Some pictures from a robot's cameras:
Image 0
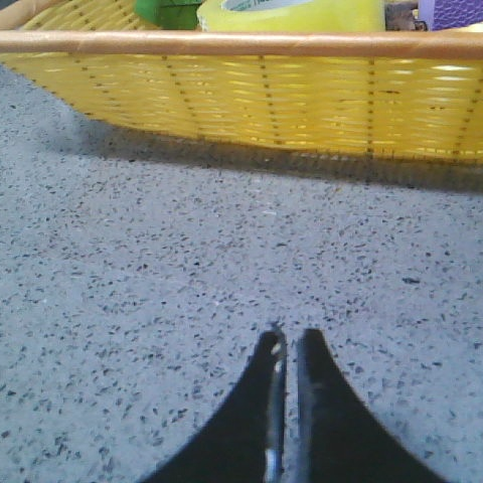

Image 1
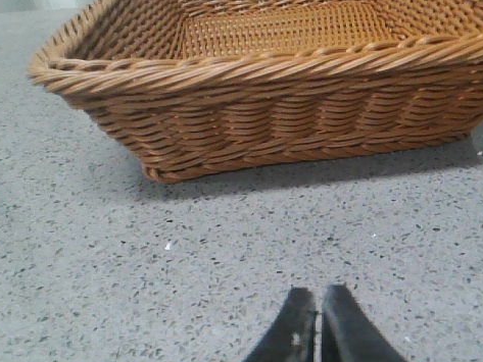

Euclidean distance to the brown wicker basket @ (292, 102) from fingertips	127 mm.
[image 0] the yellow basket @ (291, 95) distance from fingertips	141 mm.
